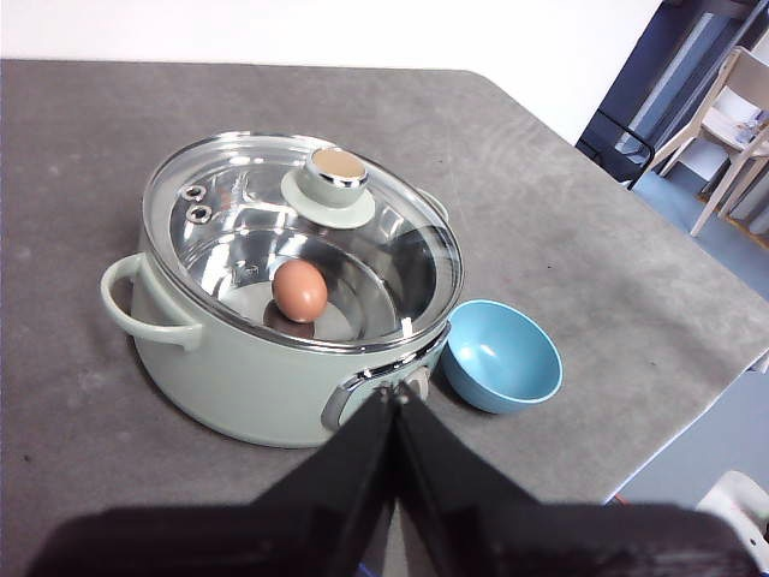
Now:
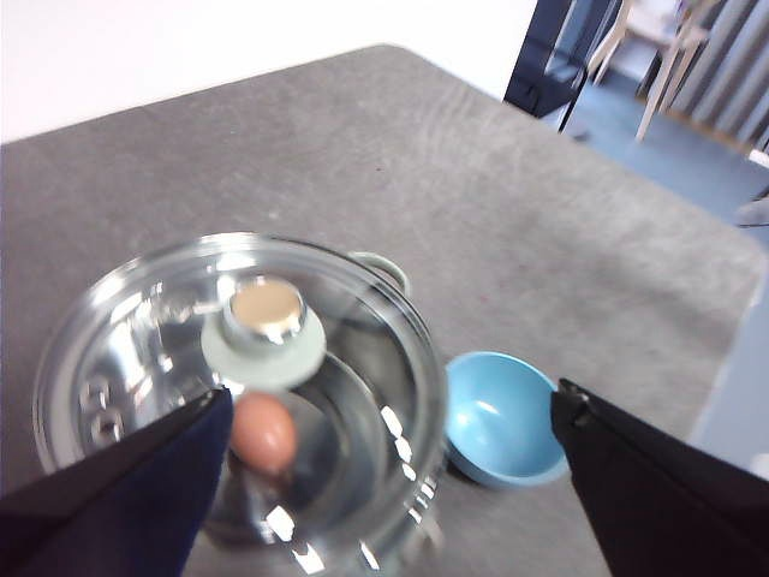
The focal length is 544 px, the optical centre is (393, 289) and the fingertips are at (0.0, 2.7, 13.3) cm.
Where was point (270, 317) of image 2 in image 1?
[339, 173]
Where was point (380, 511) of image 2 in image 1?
[384, 343]
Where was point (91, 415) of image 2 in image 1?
[188, 202]
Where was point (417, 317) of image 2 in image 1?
[449, 233]
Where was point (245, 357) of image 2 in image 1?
[311, 200]
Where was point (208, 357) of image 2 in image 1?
[285, 193]
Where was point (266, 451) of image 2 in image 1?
[300, 302]
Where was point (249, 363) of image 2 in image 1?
[313, 205]
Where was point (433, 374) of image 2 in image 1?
[453, 273]
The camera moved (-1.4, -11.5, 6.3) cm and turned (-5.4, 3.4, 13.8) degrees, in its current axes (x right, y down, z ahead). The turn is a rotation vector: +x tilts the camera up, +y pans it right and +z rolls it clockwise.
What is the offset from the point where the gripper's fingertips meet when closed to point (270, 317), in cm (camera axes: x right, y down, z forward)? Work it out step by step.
In image 1: (339, 173)
Lens distortion: small
Corrected for the turn = (339, 173) rotated by (5.4, -3.4, -13.8) degrees = (271, 138)
Disparity in y = 138 - 317 = -179 px
Pixels from centre = 138 - 289 = -151 px
Depth = (focal length · move down - pixels from centre · move ahead) / disparity = (544 · (-11.5) - (-151) · 6.3) / (-179) = (-6256 - (-951.3)) / (-179) = -5304.7 / (-179) = 29.6 cm
Right of the camera = (x - centre x) · depth / focal length = (270 - 393) · 29.6 / 544 = -6.7 cm
Down from the camera = (y - centre y) · depth / focal length = (317 - 289) · 29.6 / 544 = 1.5 cm
From the fingertips = (right, down, depth) - fingertips = (-6.7, 1.5, 29.6) - (0.0, 2.7, 13.3) = (-6.7, -1.2, 16.3) cm
Would closing now pinch that exact spot? no
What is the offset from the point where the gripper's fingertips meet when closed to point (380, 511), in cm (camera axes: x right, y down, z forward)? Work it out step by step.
In image 1: (384, 343)
Lens distortion: small
Corrected for the turn = (384, 343) rotated by (5.4, -3.4, -13.8) degrees = (359, 297)
Disparity in y = 297 - 511 = -214 px
Pixels from centre = 297 - 289 = 8 px
Depth = (focal length · move down - pixels from centre · move ahead) / disparity = (544 · (-11.5) - 8 · 6.3) / (-214) = (-6256 - 50.4) / (-214) = -6306.4 / (-214) = 29.5 cm
Right of the camera = (x - centre x) · depth / focal length = (380 - 393) · 29.5 / 544 = -0.7 cm
Down from the camera = (y - centre y) · depth / focal length = (511 - 289) · 29.5 / 544 = 12.0 cm
From the fingertips = (right, down, depth) - fingertips = (-0.7, 12.0, 29.5) - (0.0, 2.7, 13.3) = (-0.7, 9.3, 16.2) cm
Would closing now pinch that exact spot? no
